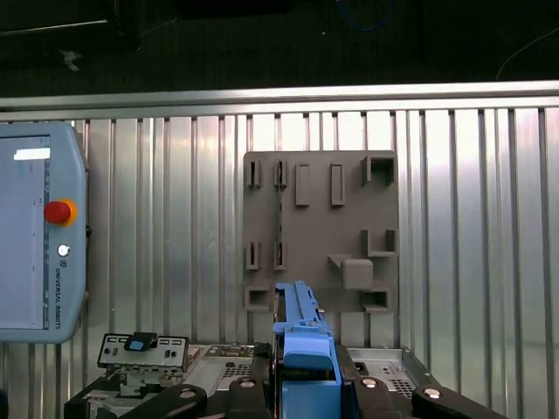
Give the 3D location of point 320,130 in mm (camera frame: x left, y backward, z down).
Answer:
(-56, -481, -116)

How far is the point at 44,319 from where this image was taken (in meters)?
0.452

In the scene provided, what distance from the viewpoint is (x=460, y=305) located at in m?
0.463

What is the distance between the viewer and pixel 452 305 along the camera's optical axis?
0.464 meters

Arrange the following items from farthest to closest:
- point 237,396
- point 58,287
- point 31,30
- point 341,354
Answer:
point 31,30 → point 58,287 → point 341,354 → point 237,396

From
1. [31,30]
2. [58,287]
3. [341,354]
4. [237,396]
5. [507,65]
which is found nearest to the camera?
[237,396]

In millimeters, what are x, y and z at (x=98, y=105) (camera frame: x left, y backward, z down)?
(263, -497, -158)

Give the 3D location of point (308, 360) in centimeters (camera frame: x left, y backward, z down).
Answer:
(-1.0, -11.9, 5.1)

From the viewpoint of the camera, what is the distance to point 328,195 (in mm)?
466

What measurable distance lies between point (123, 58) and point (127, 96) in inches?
41.31

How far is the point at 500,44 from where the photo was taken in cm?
128.8

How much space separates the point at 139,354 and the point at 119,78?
1.312 metres

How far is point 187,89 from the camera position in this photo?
1347 mm

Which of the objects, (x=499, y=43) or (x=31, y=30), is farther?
(x=499, y=43)

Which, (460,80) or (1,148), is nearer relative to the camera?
(1,148)

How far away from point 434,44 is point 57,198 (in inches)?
53.92

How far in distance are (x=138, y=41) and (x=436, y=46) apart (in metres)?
1.153

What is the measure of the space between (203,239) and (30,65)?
1.409 m

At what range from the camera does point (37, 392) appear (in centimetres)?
49.0

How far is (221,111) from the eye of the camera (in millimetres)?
486

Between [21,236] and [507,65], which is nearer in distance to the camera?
[21,236]

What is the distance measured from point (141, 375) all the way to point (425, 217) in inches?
15.56

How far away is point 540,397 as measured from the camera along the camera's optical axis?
1.491 ft
